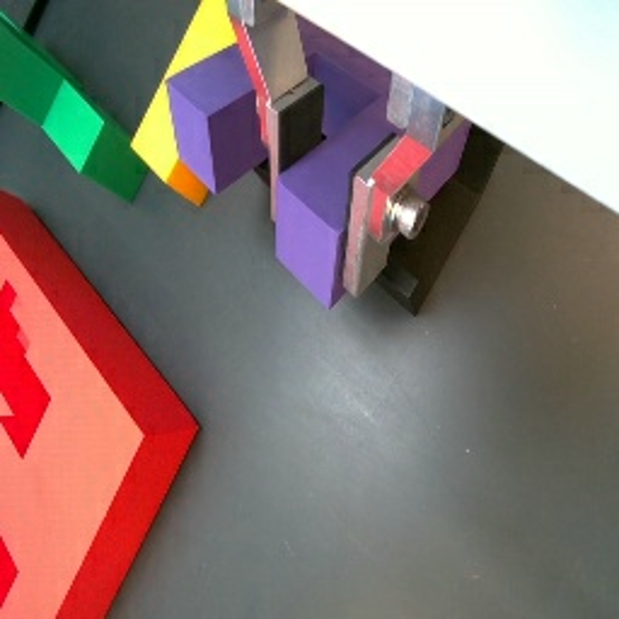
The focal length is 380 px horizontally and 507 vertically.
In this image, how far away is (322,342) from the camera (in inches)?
8.81

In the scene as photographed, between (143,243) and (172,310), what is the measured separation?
0.048 metres

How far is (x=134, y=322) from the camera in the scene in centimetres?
27.2

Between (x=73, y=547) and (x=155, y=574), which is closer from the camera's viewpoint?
(x=73, y=547)

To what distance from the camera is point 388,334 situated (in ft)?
0.695

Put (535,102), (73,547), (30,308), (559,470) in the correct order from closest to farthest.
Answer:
1. (535,102)
2. (559,470)
3. (73,547)
4. (30,308)

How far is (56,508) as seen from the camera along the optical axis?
0.209 metres

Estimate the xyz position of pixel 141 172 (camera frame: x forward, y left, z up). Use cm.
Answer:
(27.9, 11.9, 7.8)

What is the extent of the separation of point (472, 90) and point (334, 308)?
6.26 inches

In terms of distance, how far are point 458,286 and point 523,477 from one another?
0.077 meters

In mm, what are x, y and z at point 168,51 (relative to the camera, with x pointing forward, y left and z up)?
(289, 103, 151)

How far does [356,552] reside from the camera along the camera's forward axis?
204 millimetres

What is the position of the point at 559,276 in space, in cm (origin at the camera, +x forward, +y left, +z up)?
(18.7, -12.8, 1.3)

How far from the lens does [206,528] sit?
0.773ft

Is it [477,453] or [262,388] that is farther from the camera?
[262,388]

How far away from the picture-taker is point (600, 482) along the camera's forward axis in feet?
0.565

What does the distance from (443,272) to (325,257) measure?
0.092 m

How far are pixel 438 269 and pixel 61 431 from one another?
0.221 metres

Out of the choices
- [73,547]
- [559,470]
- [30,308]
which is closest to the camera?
[559,470]

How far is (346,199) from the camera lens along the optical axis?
0.142 meters

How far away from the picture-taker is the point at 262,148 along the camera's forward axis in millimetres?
199

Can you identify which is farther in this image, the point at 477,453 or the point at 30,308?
the point at 30,308

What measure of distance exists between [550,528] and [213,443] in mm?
185
